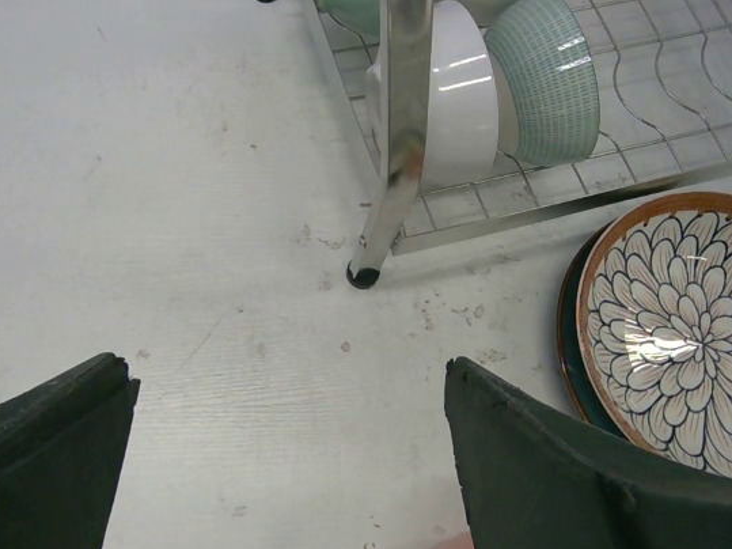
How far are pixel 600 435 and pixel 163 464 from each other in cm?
32.3

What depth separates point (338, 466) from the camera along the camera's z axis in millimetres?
375

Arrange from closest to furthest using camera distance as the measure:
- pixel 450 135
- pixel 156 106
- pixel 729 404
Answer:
pixel 450 135 → pixel 729 404 → pixel 156 106

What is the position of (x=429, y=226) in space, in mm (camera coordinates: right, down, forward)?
(46, -35, 445)

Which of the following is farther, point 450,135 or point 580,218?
point 580,218

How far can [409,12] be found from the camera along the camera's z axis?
23.6 centimetres

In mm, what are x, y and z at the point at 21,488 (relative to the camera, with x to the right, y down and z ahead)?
(-54, 34, 86)

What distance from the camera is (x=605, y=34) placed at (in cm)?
53.4

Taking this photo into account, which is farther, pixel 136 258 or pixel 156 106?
pixel 156 106

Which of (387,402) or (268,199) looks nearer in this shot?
(387,402)

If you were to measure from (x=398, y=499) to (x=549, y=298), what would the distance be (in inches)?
7.13

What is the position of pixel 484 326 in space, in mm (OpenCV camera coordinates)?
(82, 37, 425)

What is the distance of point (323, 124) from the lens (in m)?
0.461

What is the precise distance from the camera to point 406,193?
30.4 centimetres

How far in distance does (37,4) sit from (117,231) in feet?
0.707

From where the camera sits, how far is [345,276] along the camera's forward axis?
16.56 inches

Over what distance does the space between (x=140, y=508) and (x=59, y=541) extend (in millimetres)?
278

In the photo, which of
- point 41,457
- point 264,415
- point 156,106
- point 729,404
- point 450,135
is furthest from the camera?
point 156,106

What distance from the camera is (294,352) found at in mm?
395

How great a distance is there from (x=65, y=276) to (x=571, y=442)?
1.248 feet

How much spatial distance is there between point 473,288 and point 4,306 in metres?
0.326

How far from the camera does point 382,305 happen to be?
41.8cm

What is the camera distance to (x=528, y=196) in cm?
46.9
